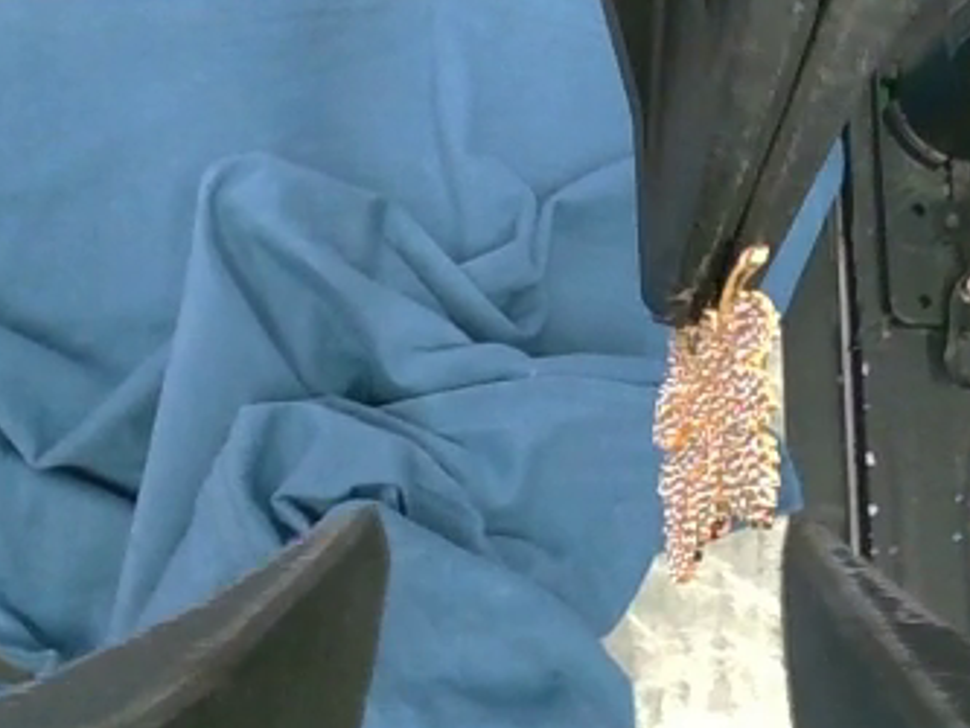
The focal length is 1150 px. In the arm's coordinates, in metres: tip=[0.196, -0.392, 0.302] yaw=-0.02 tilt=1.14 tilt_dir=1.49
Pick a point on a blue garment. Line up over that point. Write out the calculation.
Blue garment: at (100, 286)
Where the gripper would land: (512, 637)
Error right in the image ~ -0.155 m
Error up in the image ~ 0.129 m
Image right, in the arm's axes = (cos(yaw), sin(yaw)) = (cos(-0.02), sin(-0.02)) = (1.000, -0.020)
Image up, in the arm's axes = (-sin(yaw), cos(yaw)) = (0.020, 1.000)
Move = error right * image right + error up * image up = -0.155 * (1.000, -0.020) + 0.129 * (0.020, 1.000) = (-0.152, 0.132) m
Goal = tip + move = (0.196, -0.392) + (-0.152, 0.132) = (0.044, -0.260) m
Length of the move = sqrt((-0.152)**2 + 0.132**2) = 0.201 m
Lined up to begin with (within 0.02 m)? 0.201 >= 0.02, so no
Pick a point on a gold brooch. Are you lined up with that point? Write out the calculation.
Gold brooch: at (718, 406)
Where the gripper would land: (512, 637)
Error right in the image ~ 0.019 m
Error up in the image ~ 0.019 m
Image right, in the arm's axes = (cos(yaw), sin(yaw)) = (cos(-0.02), sin(-0.02)) = (1.000, -0.020)
Image up, in the arm's axes = (-sin(yaw), cos(yaw)) = (0.020, 1.000)
Move = error right * image right + error up * image up = 0.019 * (1.000, -0.020) + 0.019 * (0.020, 1.000) = (0.019, 0.019) m
Goal = tip + move = (0.196, -0.392) + (0.019, 0.019) = (0.215, -0.373) m
Length of the move = sqrt(0.019**2 + 0.019**2) = 0.027 m
Lined up (within 0.02 m)? 0.027 >= 0.02, so no
